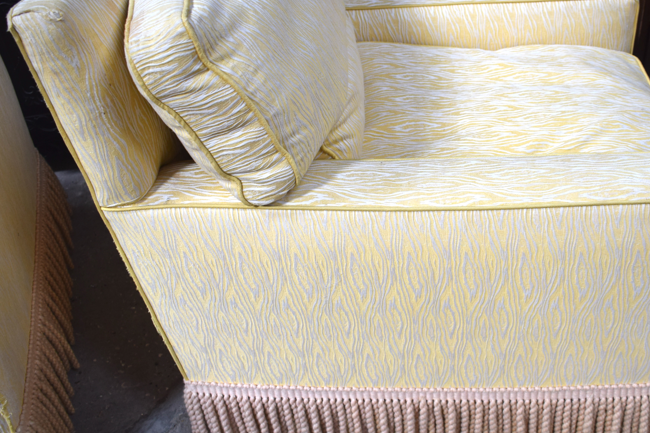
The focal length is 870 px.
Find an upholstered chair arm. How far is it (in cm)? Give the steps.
Position in the image: (499, 15)
Endpoints: (350, 15), (637, 12)
Apparent span = √((637 - 350)² + (15 - 12)²) = 287 px
Real span ≈ 49.7 cm
Distance = focal length · real span / apparent span = 870 · 49.7 / 287 = 150.7 cm
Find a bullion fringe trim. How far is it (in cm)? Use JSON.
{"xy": [452, 419], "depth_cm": 120.7}
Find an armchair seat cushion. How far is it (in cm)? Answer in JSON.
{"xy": [510, 101], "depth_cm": 136.0}
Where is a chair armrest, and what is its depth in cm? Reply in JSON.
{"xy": [483, 182], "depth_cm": 103.0}
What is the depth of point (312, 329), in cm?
112.2
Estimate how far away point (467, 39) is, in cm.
154.2
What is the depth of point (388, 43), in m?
1.522
